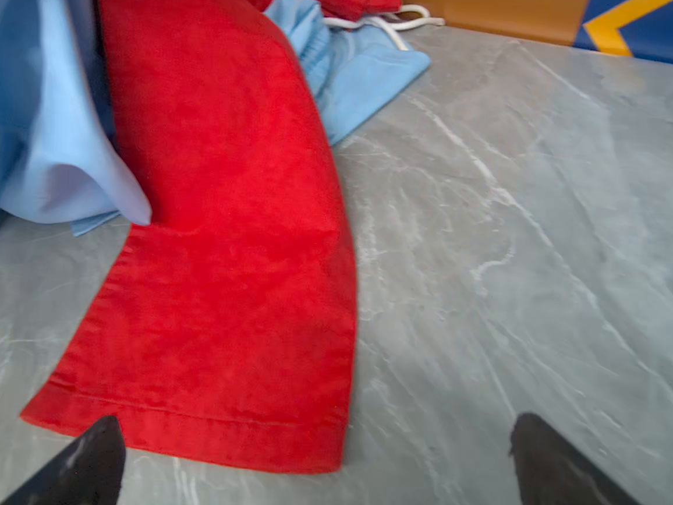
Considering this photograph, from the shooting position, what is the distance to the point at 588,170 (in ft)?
0.937

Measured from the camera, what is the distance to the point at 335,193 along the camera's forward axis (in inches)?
10.43

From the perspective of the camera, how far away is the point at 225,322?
0.794 ft

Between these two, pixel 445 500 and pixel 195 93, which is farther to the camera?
pixel 195 93

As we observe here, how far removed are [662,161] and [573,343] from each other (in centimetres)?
16.3

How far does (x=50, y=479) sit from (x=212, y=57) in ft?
0.799

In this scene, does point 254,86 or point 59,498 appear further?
point 254,86

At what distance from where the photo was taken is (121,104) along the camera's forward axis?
0.256 m

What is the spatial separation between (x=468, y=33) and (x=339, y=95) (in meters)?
0.171

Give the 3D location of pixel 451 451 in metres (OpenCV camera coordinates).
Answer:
(0.054, 0.087, 0.199)

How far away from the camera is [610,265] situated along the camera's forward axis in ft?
0.800

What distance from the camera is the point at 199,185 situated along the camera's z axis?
0.274 m

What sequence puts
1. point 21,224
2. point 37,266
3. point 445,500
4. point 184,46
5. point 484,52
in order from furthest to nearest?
point 484,52 → point 21,224 → point 37,266 → point 184,46 → point 445,500

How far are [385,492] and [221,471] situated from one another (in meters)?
0.080

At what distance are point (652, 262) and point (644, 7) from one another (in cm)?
26.4

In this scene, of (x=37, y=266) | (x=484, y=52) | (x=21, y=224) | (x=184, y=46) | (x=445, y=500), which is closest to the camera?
(x=445, y=500)

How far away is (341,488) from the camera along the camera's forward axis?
0.195 metres

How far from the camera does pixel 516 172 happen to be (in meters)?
0.290

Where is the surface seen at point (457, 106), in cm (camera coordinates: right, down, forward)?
(10.5, -12.0, 33.7)

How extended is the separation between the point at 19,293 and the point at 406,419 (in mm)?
268

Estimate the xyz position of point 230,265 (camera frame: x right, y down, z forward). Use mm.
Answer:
(-72, 7, 262)

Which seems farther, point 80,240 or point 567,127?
point 567,127

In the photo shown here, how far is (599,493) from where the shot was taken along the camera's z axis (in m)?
0.073
